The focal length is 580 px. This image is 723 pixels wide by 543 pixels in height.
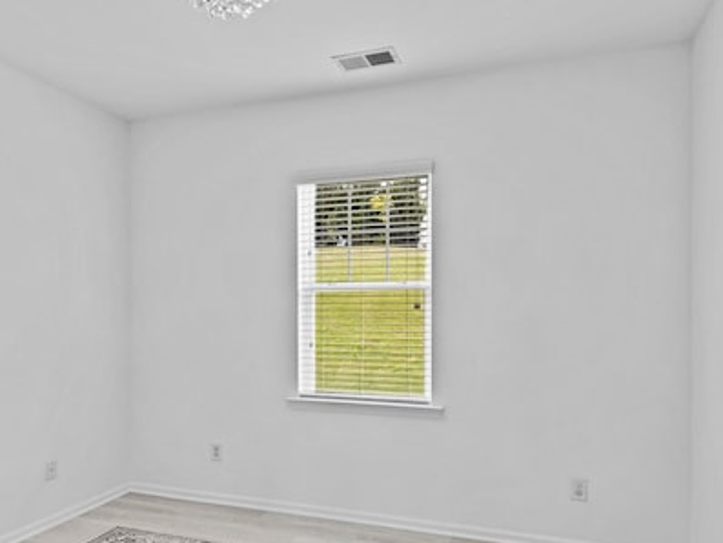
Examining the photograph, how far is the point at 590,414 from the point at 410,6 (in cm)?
222

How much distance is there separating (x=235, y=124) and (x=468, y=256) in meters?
1.81

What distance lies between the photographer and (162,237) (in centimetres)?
409

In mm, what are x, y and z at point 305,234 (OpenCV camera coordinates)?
(-366, -233, 3752)

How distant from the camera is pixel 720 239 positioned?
245 cm

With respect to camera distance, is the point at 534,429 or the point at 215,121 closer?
the point at 534,429

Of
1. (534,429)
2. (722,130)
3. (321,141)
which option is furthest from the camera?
(321,141)

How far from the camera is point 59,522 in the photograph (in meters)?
3.45

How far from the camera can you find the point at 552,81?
3.20 meters

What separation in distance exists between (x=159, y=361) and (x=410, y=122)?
237cm

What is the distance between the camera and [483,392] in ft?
10.6

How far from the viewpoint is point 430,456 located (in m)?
3.34

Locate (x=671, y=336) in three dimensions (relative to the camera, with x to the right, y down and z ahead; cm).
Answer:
(159, 34, 293)

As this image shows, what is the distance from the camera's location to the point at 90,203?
3.86 meters

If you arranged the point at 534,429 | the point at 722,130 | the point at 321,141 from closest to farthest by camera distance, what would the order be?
the point at 722,130, the point at 534,429, the point at 321,141

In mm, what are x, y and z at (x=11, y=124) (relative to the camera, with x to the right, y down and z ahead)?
(-1969, -816, 3316)

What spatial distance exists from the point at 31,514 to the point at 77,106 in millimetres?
2531

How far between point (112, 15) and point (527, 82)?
83.8 inches

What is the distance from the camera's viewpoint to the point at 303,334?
3.73 metres

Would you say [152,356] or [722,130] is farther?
[152,356]

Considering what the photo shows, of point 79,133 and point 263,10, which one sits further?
point 79,133

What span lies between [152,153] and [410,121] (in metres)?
1.91

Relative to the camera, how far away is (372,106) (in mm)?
3574
